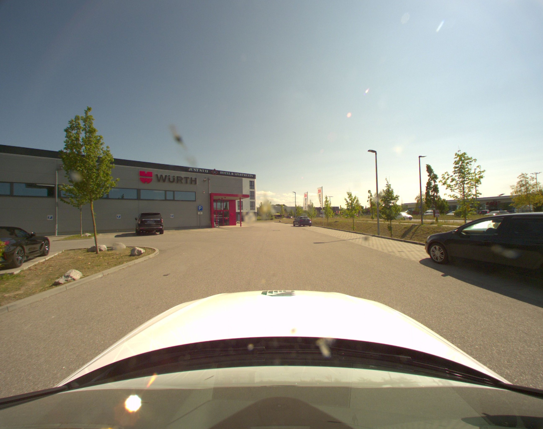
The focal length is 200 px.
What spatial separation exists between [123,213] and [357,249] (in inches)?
890

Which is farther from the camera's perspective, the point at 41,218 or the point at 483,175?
the point at 41,218

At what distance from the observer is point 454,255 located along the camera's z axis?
18.2 feet

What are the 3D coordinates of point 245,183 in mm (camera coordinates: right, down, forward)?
(-8990, -8970, 61909)

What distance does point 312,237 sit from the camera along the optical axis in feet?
44.1

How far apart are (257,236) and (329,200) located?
73.5 feet

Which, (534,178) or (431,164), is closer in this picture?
(431,164)

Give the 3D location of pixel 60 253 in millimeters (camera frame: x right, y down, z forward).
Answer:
(-9367, 1735, 8847)

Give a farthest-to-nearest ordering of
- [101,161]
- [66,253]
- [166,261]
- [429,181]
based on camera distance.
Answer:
1. [429,181]
2. [66,253]
3. [101,161]
4. [166,261]

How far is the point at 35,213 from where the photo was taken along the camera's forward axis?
682 inches

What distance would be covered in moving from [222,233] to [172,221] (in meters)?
9.14

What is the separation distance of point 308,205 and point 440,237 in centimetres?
3426

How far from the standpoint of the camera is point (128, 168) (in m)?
21.2

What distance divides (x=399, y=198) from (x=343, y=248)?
45.7 feet

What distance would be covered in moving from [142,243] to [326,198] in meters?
27.9

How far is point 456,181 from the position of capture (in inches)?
500

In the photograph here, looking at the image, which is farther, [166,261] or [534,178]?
[534,178]

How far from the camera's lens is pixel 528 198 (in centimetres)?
3072

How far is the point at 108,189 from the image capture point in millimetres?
8770

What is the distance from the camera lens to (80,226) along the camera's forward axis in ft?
62.1

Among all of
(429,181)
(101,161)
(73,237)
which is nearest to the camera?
(101,161)

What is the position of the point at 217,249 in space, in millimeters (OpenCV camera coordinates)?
(-2664, 1646, 9292)

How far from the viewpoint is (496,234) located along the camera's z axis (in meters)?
4.61
